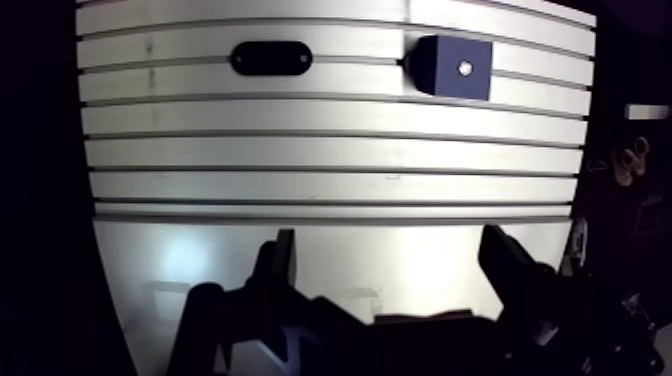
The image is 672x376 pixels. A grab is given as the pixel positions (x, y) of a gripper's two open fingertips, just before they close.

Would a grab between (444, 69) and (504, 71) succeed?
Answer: No

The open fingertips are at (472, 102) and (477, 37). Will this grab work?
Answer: Yes

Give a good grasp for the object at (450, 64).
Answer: [[444, 102], [450, 32]]

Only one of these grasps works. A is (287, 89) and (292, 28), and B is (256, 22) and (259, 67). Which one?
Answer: A

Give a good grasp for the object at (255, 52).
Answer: [[270, 84], [271, 33]]

